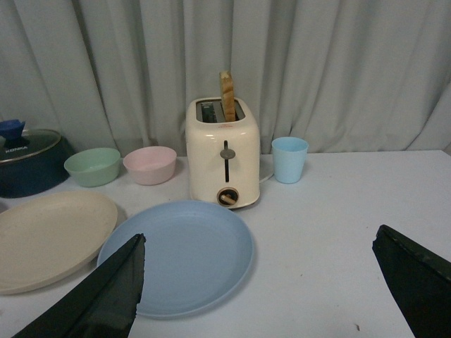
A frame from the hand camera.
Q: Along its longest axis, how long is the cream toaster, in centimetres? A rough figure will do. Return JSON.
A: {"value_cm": 18}
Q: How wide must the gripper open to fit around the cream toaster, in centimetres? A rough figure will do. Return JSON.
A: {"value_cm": 13}
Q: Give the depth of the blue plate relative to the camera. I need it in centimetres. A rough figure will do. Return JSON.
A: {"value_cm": 45}
